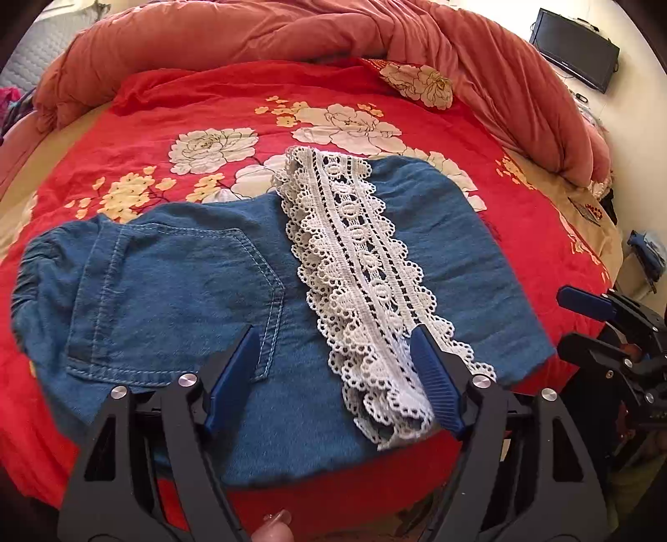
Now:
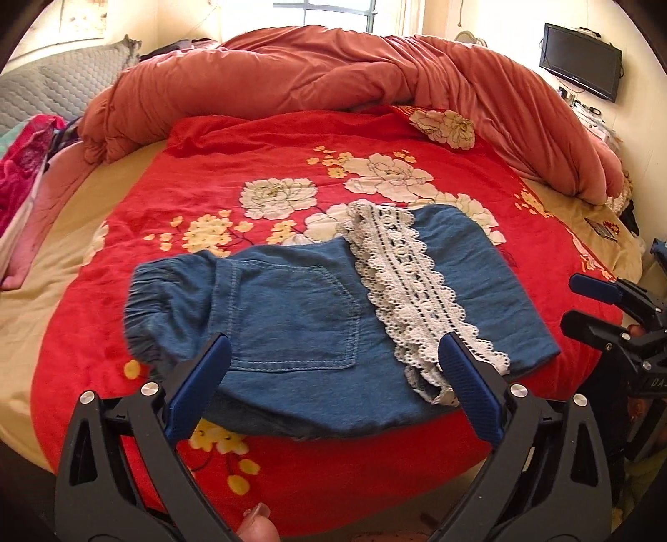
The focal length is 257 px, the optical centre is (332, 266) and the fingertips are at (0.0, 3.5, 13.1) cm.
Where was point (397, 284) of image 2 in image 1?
[338, 256]
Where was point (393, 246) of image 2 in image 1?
[338, 203]
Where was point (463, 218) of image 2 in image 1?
[437, 174]
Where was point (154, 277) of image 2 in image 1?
[37, 254]
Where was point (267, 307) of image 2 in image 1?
[153, 288]
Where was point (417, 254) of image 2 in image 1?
[372, 215]
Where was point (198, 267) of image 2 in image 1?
[86, 236]
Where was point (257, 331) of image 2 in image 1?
[134, 325]
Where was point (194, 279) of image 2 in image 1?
[73, 253]
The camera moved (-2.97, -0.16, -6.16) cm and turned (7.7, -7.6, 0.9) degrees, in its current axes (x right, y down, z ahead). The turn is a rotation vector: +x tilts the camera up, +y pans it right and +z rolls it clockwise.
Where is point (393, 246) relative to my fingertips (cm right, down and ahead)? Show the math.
Match in image 1: (338, 203)
Lens distortion: small
With the camera's turn undone = (338, 203) rotated by (-7.7, 7.6, -0.9) degrees = (371, 238)
Shift in x = 371 - 393 = -22 px
Pixels from centre = 371 - 332 = 39 px
Depth = (focal length × move right - pixels from centre × move ahead) / shift = (257 × (-2.97) - 39 × (-6.16)) / (-22) = (-763.29 - (-240.24)) / (-22) = -523.05 / (-22) = 23.8 cm
Right of the camera ≈ 5.8 cm
Down from the camera ≈ -1.8 cm
Offset = (right, down, depth) - fingertips = (5.8, -1.8, 23.8) - (0.0, 3.5, 13.1) = (5.8, -5.3, 10.7) cm
Between the fingers? no
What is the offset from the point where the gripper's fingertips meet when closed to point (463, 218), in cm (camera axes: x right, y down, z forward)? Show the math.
Match in image 1: (437, 174)
Lens distortion: too large to triangulate
Depth by eye ≈ 27.2 cm
Right of the camera ≈ 15.5 cm
Down from the camera ≈ -5.6 cm
Offset = (right, down, depth) - fingertips = (15.5, -5.6, 27.2) - (0.0, 3.5, 13.1) = (15.5, -9.1, 14.1) cm
Between the fingers? no
